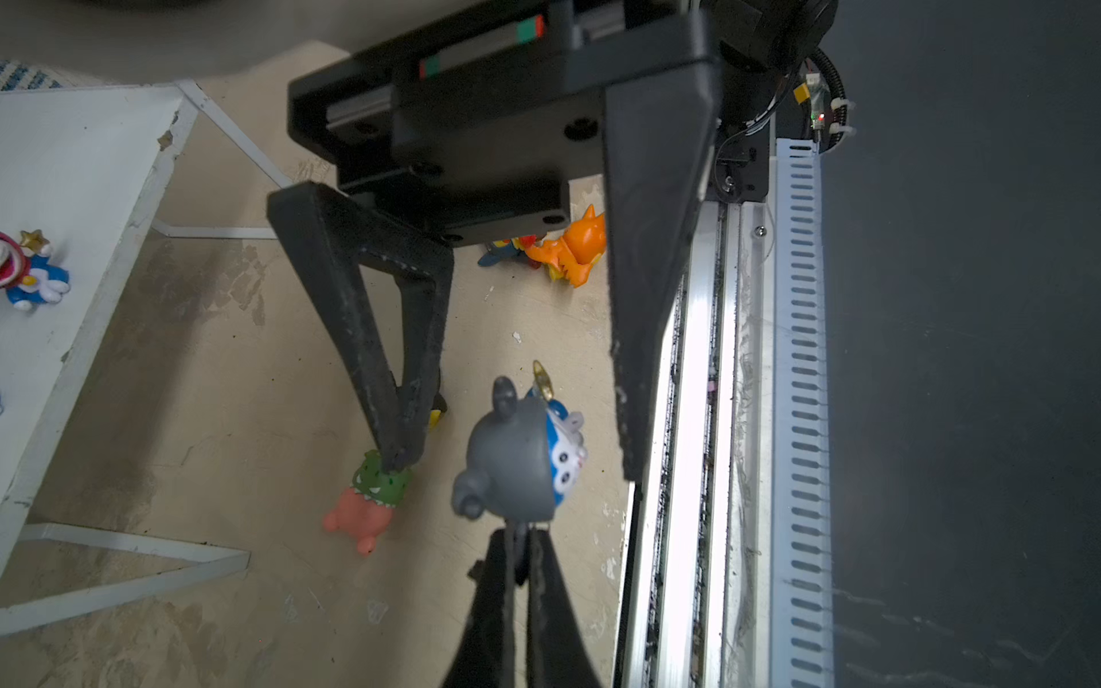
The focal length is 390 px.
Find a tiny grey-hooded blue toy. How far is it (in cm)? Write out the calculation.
Pixel: (525, 450)
Endpoints: (474, 427), (578, 473)
Size in pixels = √((578 - 474)² + (473 - 427)²) = 114 px
Actual size ≈ 2.8 cm
Distance = focal length · actual size / size in pixels = 390 · 2.8 / 114 = 9.6 cm
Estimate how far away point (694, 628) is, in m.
0.268
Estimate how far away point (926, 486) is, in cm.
27.3
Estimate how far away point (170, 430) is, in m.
0.358
